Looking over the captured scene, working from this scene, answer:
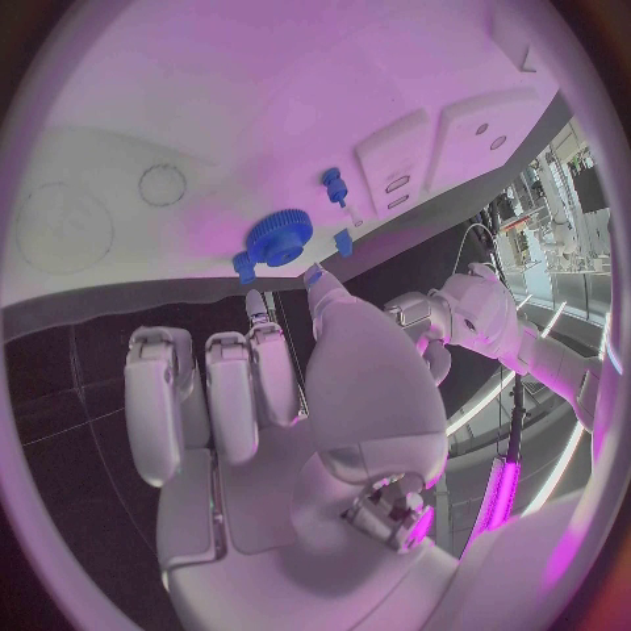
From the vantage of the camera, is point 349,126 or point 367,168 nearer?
point 349,126

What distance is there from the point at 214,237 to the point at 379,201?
0.154m

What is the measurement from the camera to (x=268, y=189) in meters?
0.103

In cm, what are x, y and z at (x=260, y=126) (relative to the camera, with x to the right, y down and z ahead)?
(-2.1, -6.7, 6.0)

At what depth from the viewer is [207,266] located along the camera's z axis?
0.503 ft

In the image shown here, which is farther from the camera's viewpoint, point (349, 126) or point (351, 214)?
point (351, 214)

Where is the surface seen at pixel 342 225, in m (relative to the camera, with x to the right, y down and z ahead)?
(0.040, -0.087, 0.202)

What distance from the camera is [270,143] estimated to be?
0.070 meters

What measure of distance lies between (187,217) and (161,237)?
0.90 inches

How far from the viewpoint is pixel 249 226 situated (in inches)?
5.12

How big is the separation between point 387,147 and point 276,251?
0.343ft

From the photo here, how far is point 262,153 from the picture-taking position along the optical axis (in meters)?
0.074

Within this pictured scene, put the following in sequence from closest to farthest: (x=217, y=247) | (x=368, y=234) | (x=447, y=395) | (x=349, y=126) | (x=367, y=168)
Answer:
(x=349, y=126)
(x=367, y=168)
(x=217, y=247)
(x=368, y=234)
(x=447, y=395)

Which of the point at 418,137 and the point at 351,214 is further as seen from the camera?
the point at 351,214

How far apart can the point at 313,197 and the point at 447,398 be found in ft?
4.782

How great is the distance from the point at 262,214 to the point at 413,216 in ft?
0.849

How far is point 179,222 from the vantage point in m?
0.087

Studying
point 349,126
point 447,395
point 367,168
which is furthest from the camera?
point 447,395

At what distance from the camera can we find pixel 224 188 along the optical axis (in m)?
0.084

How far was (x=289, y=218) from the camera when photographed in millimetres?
131

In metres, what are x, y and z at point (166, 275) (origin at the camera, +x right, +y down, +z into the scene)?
(-0.130, -0.029, 0.129)

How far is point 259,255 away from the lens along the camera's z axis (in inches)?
5.73
